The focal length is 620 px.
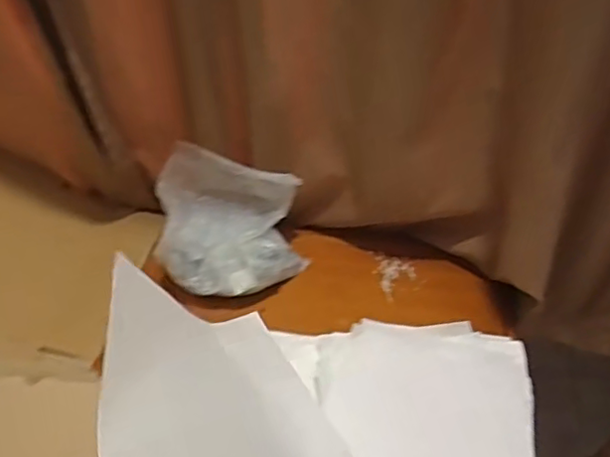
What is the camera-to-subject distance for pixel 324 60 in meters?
0.72

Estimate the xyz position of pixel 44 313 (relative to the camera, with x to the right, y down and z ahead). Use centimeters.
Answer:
(-36.6, 12.0, 89.2)

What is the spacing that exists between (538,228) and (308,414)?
36.1 centimetres

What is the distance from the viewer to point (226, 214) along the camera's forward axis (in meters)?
0.89

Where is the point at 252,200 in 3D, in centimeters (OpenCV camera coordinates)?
(-7.6, -4.2, 90.9)

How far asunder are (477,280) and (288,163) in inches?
13.15

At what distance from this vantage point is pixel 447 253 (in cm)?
95.4

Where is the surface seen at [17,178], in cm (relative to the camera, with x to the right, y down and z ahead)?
(-45.0, -7.9, 99.3)

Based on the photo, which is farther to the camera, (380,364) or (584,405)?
(584,405)

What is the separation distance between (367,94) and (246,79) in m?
0.15

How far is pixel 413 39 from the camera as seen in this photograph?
684mm

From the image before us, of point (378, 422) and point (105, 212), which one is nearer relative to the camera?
point (378, 422)

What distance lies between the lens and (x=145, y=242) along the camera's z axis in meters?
0.99

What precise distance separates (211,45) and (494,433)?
57.6 cm

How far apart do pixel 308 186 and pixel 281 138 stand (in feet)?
0.30

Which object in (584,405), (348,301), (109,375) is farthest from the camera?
(584,405)

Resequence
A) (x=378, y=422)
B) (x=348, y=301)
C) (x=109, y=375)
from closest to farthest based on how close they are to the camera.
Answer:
1. (x=109, y=375)
2. (x=378, y=422)
3. (x=348, y=301)

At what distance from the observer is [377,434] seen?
75.1 centimetres

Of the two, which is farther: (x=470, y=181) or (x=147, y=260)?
(x=147, y=260)

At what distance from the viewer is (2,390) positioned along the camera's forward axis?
2.237 ft

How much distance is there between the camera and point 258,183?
895 mm

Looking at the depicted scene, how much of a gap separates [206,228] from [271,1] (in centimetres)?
33.2

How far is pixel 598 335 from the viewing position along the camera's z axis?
947 millimetres
